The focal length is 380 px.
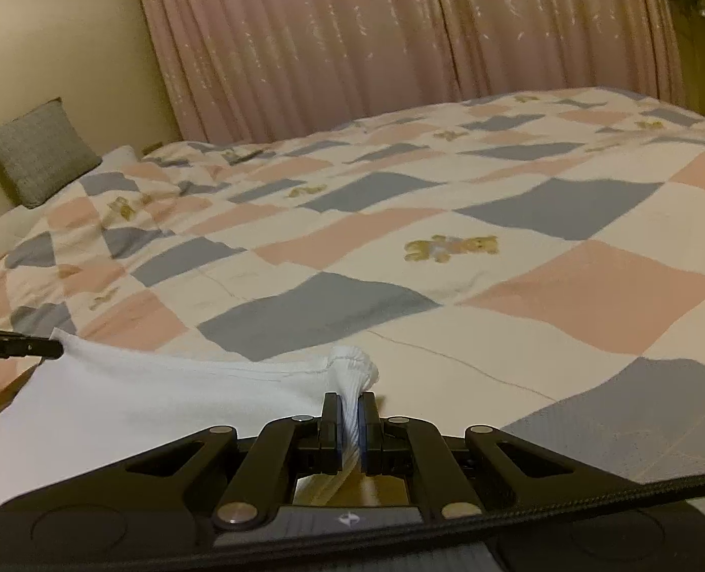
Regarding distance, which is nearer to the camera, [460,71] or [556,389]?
[556,389]

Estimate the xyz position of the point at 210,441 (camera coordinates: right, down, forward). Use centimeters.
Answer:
(-3.5, 3.8, 8.2)

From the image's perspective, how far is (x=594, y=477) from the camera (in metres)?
0.06

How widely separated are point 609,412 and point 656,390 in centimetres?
3.5

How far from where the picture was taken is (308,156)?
33.59 inches

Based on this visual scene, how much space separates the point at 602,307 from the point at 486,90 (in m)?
1.62

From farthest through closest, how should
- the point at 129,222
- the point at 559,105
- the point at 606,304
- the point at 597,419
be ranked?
the point at 559,105, the point at 129,222, the point at 606,304, the point at 597,419

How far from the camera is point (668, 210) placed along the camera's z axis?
0.26 meters

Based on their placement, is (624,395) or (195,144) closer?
(624,395)

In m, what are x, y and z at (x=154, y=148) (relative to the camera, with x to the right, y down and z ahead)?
(-1.047, -0.754, 1.721)

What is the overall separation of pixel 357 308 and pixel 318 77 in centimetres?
170.3

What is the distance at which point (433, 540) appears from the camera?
4.8cm

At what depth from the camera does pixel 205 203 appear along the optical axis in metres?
0.76

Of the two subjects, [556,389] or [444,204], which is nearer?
[556,389]

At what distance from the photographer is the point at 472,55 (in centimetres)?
140.0

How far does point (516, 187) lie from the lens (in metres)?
0.39

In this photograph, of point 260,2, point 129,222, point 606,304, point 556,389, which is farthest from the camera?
point 260,2

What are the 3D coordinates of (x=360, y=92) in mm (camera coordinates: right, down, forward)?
(36, -931, 1638)

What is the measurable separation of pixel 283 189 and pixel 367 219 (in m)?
0.30

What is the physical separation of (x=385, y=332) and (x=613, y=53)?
1907 mm

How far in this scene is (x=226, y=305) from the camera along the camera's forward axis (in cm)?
36.3

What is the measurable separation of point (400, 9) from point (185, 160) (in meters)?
1.17

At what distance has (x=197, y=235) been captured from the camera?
57.4cm
